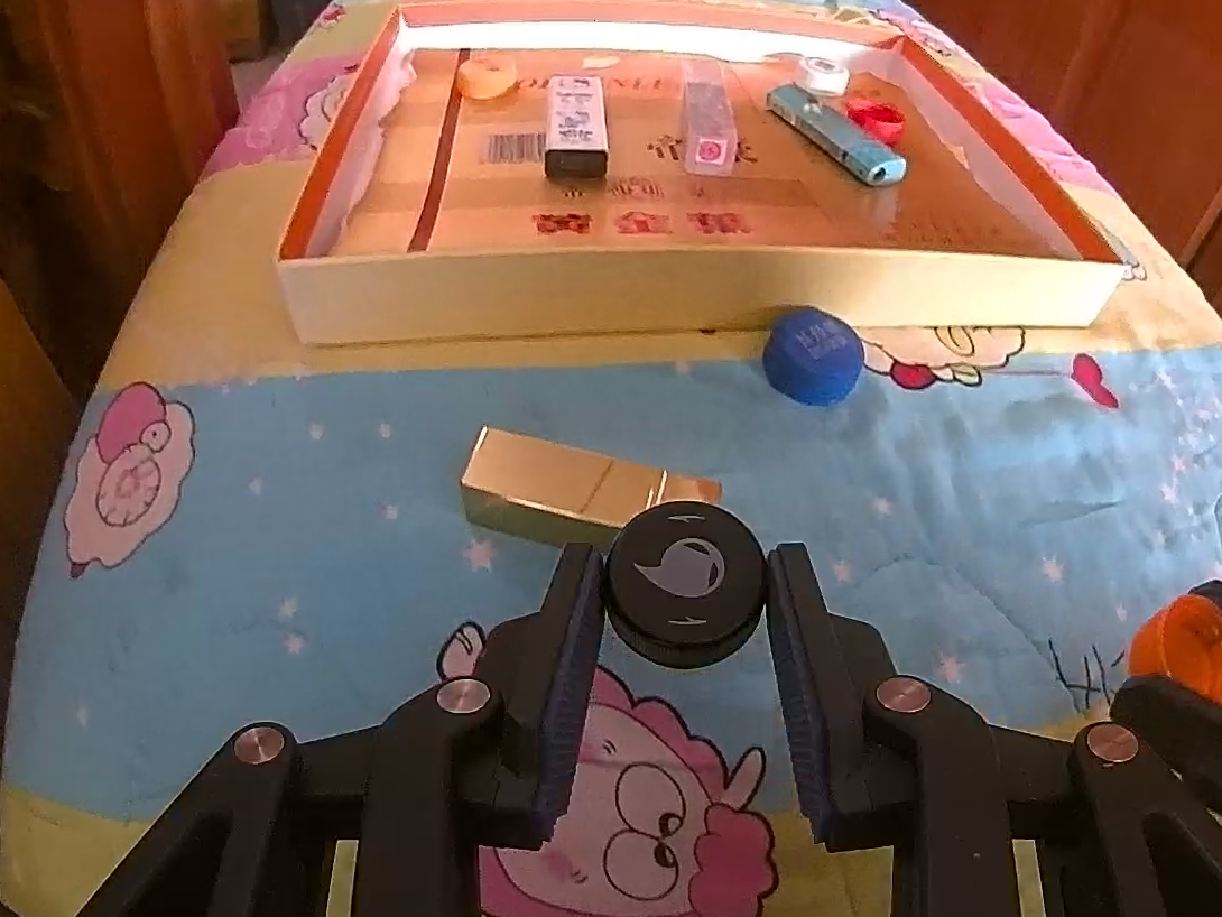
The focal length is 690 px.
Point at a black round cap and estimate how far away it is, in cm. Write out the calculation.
Position in the image: (686, 570)
Edge pixels: (684, 502), (684, 667)
Span in pixels = 667 - 502 = 165 px
Real span ≈ 3.0 cm
Depth = focal length × real span / span in pixels = 690 × 3.0 / 165 = 12.5 cm
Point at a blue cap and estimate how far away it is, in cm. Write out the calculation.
Position in the image: (811, 352)
Edge pixels: (769, 336), (856, 379)
Span in pixels = √((856 - 769)² + (379 - 336)²) = 97 px
Real span ≈ 2.9 cm
Depth = focal length × real span / span in pixels = 690 × 2.9 / 97 = 20.6 cm
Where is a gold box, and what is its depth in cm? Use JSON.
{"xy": [536, 489], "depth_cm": 15.6}
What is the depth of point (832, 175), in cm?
29.3
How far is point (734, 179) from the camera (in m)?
0.28
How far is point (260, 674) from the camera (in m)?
0.13
